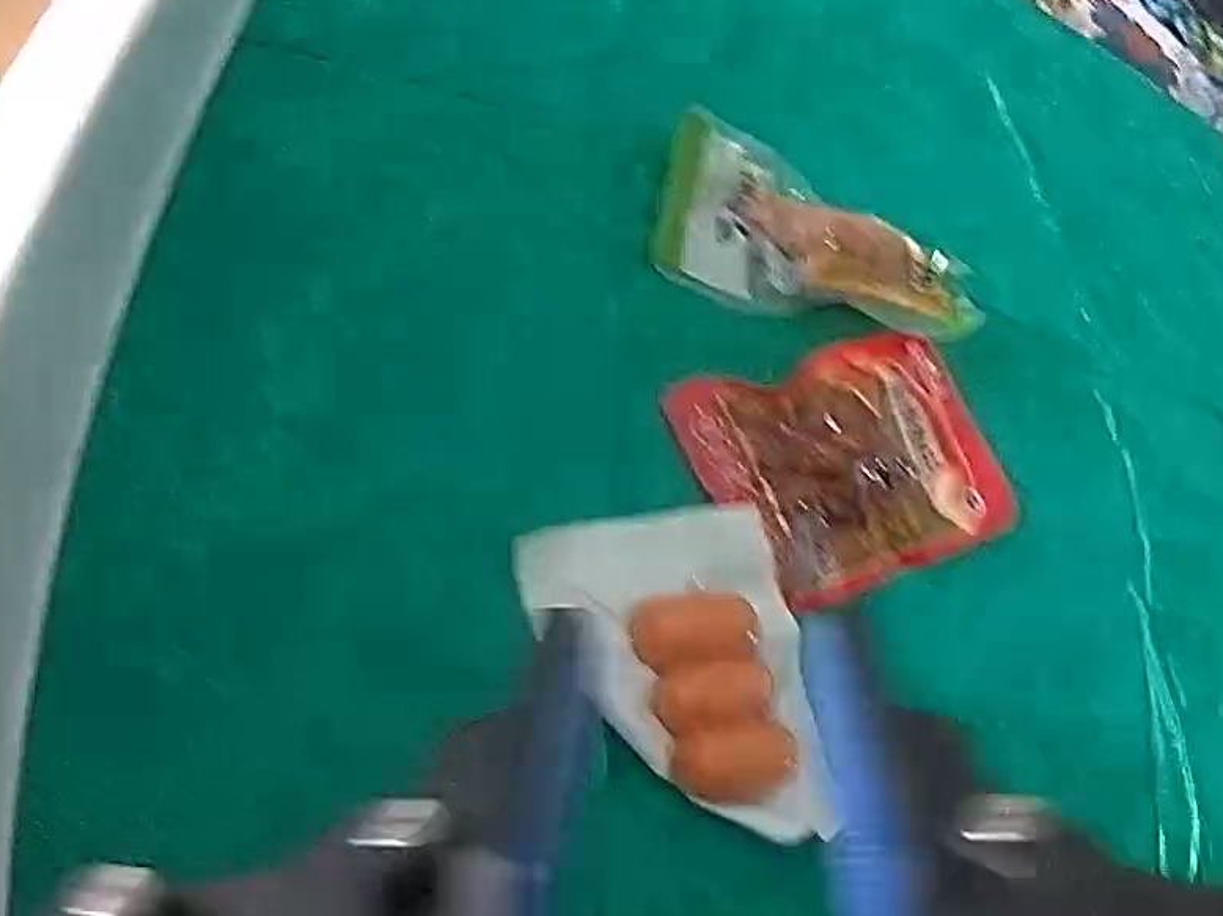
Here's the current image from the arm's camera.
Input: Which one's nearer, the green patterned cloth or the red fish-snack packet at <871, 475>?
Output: The green patterned cloth
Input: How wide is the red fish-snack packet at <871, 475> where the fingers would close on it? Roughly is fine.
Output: About 8 centimetres
